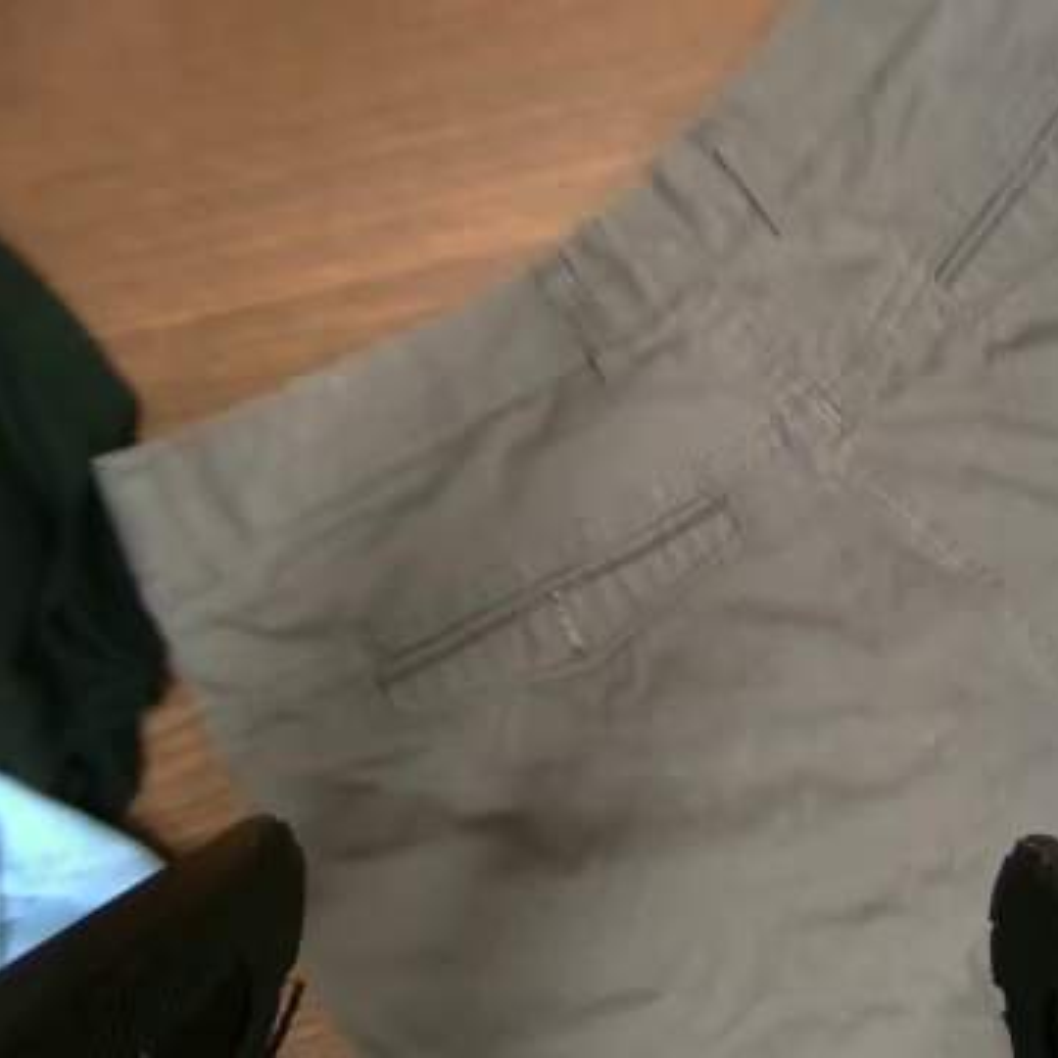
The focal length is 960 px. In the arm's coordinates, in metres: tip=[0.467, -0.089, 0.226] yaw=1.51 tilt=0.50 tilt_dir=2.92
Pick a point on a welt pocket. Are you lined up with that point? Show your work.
Welt pocket: at (565, 601)
Spot straight below the gripper: (589, 652)
Offset right in the image ≈ -0.008 m
Offset up in the image ≈ 0.018 m
Image right, in the arm's axes = (cos(yaw), sin(yaw)) = (cos(1.51), sin(1.51)) = (0.061, 0.998)
Image up, in the arm's axes = (-sin(yaw), cos(yaw)) = (-0.998, 0.061)
Move = offset right × image right + offset up × image up = -0.008 × (0.061, 0.998) + 0.018 × (-0.998, 0.061) = (-0.018, -0.007) m
Target = tip + move = (0.467, -0.089) + (-0.018, -0.007) = (0.449, -0.096) m
Distance to move = √((-0.018)² + (-0.007)²) = 0.019 m
Lined up (within 0.02 m)? 0.019 < 0.02, so yes
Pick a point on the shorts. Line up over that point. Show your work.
Shorts: at (891, 589)
Spot straight below the gripper: (589, 652)
Offset right in the image ≈ 0.107 m
Offset up in the image ≈ 0.023 m
Image right, in the arm's axes = (cos(yaw), sin(yaw)) = (cos(1.51), sin(1.51)) = (0.061, 0.998)
Image up, in the arm's axes = (-sin(yaw), cos(yaw)) = (-0.998, 0.061)
Move = offset right × image right + offset up × image up = 0.107 × (0.061, 0.998) + 0.023 × (-0.998, 0.061) = (-0.016, 0.108) m
Target = tip + move = (0.467, -0.089) + (-0.016, 0.108) = (0.451, 0.019) m
Distance to move = √((-0.016)² + 0.108²) = 0.109 m
Lined up already (within 0.02 m)? 0.109 ≥ 0.02, so no
